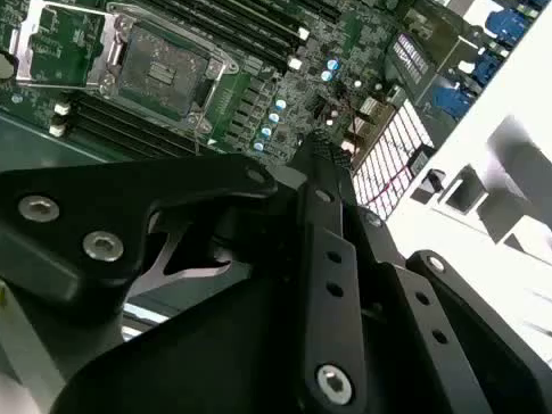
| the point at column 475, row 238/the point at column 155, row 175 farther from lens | the point at column 475, row 238 |
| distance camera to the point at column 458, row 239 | 44 centimeters |
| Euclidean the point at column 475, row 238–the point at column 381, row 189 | 23 centimeters |
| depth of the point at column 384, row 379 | 8 centimeters |
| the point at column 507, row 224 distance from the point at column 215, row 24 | 29 centimeters |
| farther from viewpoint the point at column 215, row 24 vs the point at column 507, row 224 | the point at column 507, row 224 |
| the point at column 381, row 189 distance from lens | 26 centimeters |
